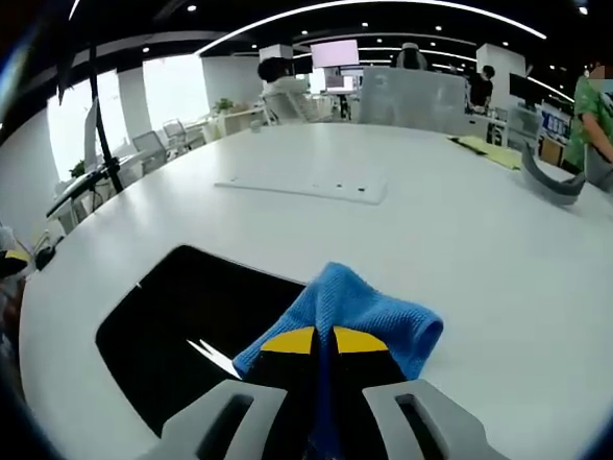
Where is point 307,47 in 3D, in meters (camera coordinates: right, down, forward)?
(-0.007, -5.655, 5.117)

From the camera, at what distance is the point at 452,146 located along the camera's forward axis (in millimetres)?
491

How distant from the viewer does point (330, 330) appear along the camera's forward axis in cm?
10.7

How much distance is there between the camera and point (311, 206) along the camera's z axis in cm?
27.5

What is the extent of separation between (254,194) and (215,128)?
4.193 metres

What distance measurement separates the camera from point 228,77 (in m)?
4.793

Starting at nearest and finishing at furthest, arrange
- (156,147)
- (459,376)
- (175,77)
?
(459,376) < (156,147) < (175,77)

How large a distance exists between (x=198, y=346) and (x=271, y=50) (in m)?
7.136

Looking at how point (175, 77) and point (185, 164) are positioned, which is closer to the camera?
point (185, 164)

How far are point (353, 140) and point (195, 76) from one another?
19.333 ft

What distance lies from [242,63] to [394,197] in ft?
23.067

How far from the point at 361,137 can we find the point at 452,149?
0.264m

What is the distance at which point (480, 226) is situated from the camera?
20.3 centimetres

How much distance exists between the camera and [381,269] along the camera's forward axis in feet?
0.578

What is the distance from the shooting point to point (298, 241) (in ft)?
0.718

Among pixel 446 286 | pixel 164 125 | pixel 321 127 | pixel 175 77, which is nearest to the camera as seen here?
pixel 446 286

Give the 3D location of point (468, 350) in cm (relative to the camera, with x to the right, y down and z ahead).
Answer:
(10.8, 8.1, 10.1)

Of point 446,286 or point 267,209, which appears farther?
point 267,209

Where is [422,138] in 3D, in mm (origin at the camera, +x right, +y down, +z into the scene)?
(354, -280, 565)

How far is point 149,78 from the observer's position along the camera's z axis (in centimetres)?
321.3

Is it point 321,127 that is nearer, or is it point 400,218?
point 400,218

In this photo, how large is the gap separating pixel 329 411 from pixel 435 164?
43.9cm

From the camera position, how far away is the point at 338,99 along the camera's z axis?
2.547m
